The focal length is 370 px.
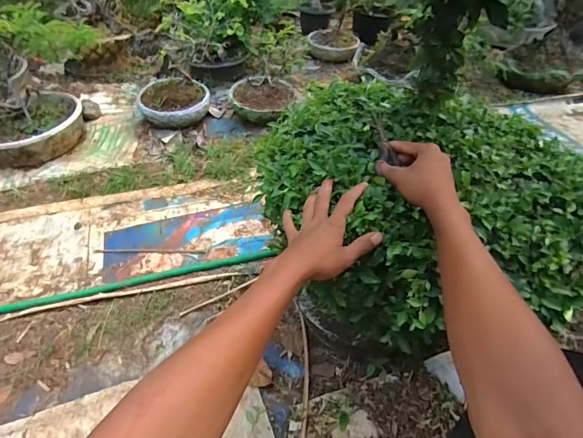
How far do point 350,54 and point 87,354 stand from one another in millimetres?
1506

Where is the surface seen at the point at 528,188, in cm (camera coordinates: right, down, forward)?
(32.0, -4.2, 51.5)

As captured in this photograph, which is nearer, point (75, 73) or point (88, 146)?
point (88, 146)

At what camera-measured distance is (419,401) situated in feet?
2.264

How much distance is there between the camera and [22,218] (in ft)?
3.403

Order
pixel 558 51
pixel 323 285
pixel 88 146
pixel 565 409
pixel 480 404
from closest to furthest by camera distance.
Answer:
pixel 565 409 → pixel 480 404 → pixel 323 285 → pixel 88 146 → pixel 558 51

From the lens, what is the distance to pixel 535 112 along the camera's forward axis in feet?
4.796

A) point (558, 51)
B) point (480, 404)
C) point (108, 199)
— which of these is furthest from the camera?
point (558, 51)

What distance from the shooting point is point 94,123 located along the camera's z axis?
1.341m

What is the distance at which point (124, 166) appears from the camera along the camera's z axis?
3.914 ft

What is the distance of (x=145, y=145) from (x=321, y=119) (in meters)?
0.855

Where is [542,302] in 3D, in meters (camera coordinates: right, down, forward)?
(0.305, 0.101, 0.468)

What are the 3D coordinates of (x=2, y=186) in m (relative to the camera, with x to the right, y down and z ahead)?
(-0.896, -0.100, 1.108)

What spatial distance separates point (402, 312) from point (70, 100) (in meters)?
1.386

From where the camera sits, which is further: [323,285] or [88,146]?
[88,146]

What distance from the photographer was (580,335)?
2.605ft

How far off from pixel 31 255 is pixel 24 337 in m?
0.272

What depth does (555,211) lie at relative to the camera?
1.687 feet

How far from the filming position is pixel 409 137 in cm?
56.0

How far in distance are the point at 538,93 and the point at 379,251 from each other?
146.4cm

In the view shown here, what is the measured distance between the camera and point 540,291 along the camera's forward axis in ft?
1.561

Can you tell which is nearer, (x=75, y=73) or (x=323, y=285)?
(x=323, y=285)

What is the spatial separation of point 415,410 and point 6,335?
0.841 m
